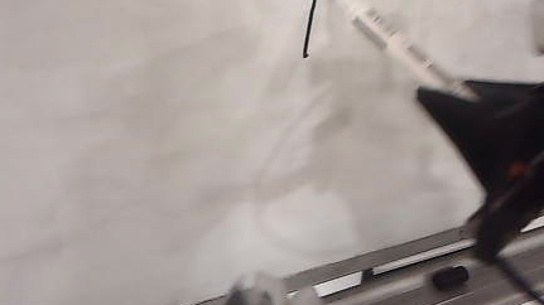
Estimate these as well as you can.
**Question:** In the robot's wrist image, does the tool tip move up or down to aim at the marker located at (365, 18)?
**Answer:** up

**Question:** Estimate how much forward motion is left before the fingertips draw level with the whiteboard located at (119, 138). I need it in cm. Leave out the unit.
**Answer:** 14.3

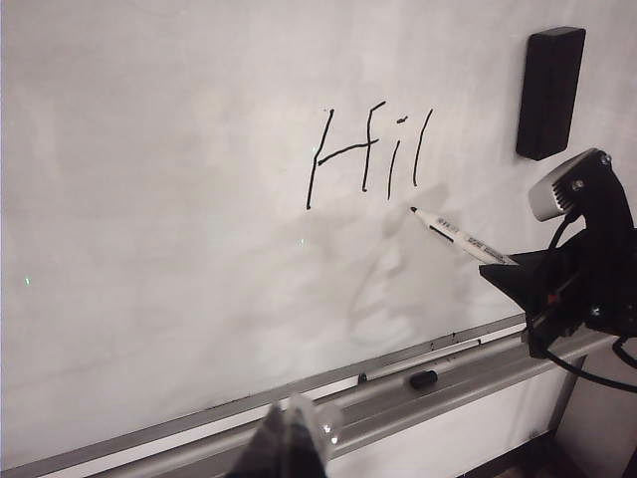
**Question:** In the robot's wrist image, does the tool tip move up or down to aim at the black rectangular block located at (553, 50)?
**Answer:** up

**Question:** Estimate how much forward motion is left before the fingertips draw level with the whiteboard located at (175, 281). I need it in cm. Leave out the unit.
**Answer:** 15.3

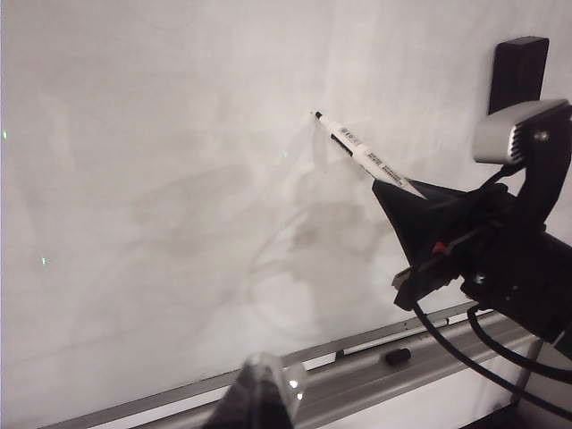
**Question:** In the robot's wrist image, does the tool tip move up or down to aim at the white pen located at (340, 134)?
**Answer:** up

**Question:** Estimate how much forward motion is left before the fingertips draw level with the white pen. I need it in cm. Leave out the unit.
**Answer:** 21.2

